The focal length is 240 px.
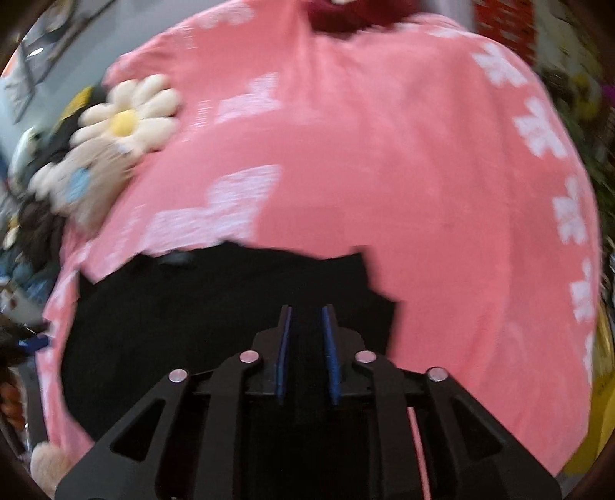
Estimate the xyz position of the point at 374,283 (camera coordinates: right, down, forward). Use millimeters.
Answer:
(60, 31, 212)

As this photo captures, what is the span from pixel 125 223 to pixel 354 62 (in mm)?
700

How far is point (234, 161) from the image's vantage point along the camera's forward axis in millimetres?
382

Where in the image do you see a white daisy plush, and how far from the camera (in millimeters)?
(127, 115), 645 millimeters

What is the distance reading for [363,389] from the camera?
2.54 inches

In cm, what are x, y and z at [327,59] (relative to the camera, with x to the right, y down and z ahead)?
(5.8, -60.3, 57.4)

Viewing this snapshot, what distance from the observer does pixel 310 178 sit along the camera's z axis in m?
0.316

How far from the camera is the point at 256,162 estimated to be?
1.182 ft

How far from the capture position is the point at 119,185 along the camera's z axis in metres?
0.485

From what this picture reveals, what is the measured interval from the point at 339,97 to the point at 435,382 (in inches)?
24.54

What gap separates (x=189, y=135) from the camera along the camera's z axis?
25.19 inches

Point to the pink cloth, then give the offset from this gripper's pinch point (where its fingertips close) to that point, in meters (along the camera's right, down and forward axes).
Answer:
(423,173), offset (0.166, -0.149, 0.179)

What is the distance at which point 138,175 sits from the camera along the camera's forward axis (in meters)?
0.549

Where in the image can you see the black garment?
[191,315]

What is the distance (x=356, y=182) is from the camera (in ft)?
1.009

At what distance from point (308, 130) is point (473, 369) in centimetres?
45.9

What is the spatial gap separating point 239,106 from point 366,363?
0.793 m

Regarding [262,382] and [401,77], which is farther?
[401,77]

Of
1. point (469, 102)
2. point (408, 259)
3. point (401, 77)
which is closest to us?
point (408, 259)

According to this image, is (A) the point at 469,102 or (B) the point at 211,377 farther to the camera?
(A) the point at 469,102
